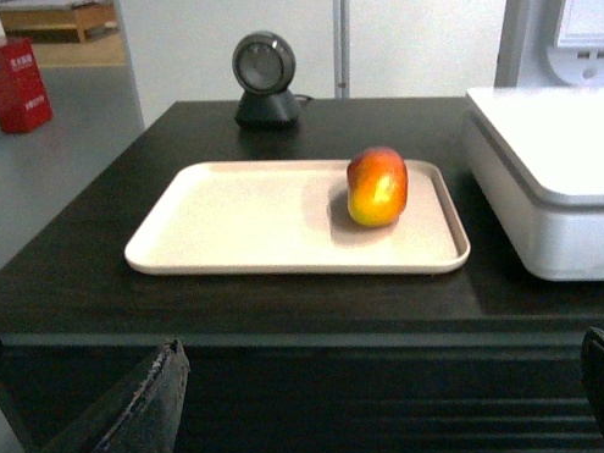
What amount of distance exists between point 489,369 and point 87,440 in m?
0.35

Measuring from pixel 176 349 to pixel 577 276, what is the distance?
344mm

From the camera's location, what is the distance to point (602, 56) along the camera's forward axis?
0.59 m

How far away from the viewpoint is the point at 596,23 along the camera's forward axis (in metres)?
0.56

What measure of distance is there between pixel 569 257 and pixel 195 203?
369 mm

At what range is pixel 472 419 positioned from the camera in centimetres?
39.0

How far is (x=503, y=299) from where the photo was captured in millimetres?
368

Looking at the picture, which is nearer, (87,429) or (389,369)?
(87,429)

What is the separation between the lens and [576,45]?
569 mm

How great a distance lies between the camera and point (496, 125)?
45.3cm

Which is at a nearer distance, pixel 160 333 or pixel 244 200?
pixel 160 333

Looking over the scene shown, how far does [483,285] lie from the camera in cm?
38.5

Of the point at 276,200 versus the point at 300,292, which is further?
the point at 276,200

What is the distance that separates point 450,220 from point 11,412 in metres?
0.43

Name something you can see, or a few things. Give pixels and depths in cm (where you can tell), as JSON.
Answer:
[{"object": "scale", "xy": [596, 164]}, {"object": "mango", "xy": [377, 187], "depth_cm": 44.7}, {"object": "tray", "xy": [239, 231], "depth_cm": 48.3}]

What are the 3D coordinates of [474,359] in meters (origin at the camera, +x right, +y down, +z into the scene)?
(0.131, 0.102, 0.363)

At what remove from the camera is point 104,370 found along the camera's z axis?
0.40 metres

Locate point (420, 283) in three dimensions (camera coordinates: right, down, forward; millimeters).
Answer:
(97, 47, 393)
